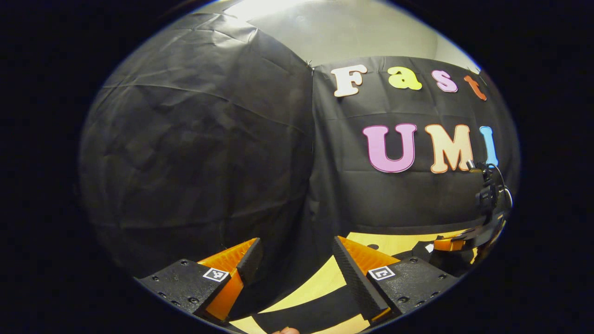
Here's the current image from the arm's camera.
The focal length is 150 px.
So how far is the surface at (327,106) from the surface at (362,121)? No need to be exact.
Answer:
approx 29 cm
What's the distance to the surface at (327,106) from the camera position? No need to be exact.
Answer:
92 cm from the camera.
I'd like to know which is nearer the camera: the surface at (251,117) or the surface at (205,77).
Answer:
The closer one is the surface at (205,77).
Please determine how far apart the surface at (371,113) and the surface at (244,204) are. No need to be exact.
Answer:
~85 cm
Give me the depth of the surface at (362,121). No need to be exact.
Answer:
Estimated at 78 cm.
Which sits closer to the camera, the surface at (371,113) or the surface at (244,204), in this frame?
Answer:
The surface at (244,204).
Find the depth of the surface at (221,209). No need to be exact.
Answer:
It's about 34 cm away.
Compute the norm of the vector from the surface at (221,209) to the surface at (205,77). No need to be exact.
Answer:
43 cm
